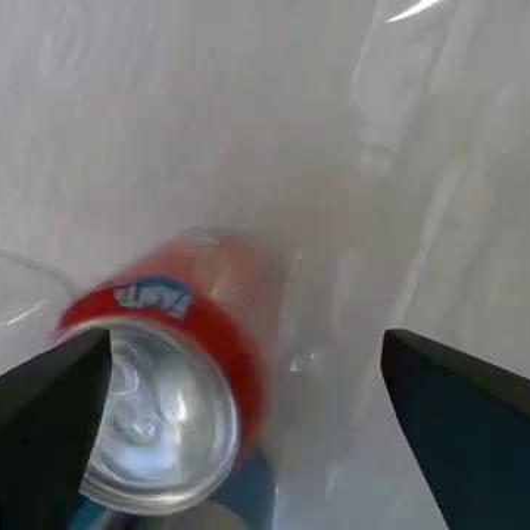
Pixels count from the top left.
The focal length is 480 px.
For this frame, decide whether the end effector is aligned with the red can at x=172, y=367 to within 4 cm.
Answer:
Yes.
